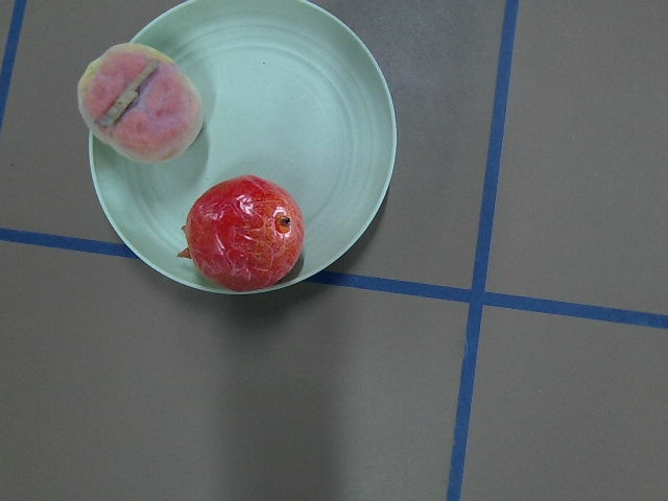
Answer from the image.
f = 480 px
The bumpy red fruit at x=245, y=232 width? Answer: It measures about 77 mm.
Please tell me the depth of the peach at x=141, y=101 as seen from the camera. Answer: It's about 319 mm away.
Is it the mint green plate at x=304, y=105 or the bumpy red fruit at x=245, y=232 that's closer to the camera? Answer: The bumpy red fruit is in front.
